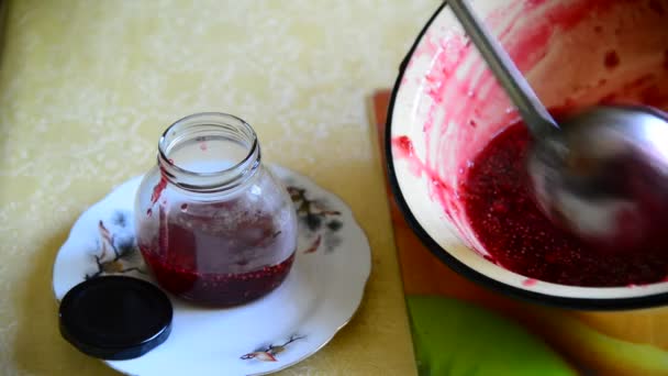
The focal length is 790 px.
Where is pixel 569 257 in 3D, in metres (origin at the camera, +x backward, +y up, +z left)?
(-0.74, -0.07, -0.22)

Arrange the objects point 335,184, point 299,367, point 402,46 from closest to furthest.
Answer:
1. point 299,367
2. point 335,184
3. point 402,46

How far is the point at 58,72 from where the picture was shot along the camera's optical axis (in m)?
1.02

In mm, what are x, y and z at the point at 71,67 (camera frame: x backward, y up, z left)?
(-1028, 156, 340)

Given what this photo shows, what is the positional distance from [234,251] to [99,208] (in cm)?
18

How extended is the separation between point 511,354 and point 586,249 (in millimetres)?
125

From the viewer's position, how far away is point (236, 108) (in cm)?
98

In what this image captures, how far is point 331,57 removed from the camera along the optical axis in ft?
3.45

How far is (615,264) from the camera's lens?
0.73m

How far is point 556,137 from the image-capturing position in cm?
75

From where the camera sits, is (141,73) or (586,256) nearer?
(586,256)

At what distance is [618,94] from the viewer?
0.93 metres

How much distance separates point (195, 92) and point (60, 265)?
333 mm

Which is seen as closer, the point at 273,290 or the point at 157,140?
the point at 273,290

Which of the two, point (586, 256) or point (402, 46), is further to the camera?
point (402, 46)

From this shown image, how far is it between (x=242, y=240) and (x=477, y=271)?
212 mm

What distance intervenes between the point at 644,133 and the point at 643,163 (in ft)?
0.10

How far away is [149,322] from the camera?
26.8 inches

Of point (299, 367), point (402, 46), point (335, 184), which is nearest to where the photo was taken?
point (299, 367)

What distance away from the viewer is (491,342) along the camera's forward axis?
0.72 meters

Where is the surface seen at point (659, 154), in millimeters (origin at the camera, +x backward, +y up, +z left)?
(-726, 31, -299)

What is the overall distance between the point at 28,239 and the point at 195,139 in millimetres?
222

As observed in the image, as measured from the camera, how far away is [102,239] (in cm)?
77
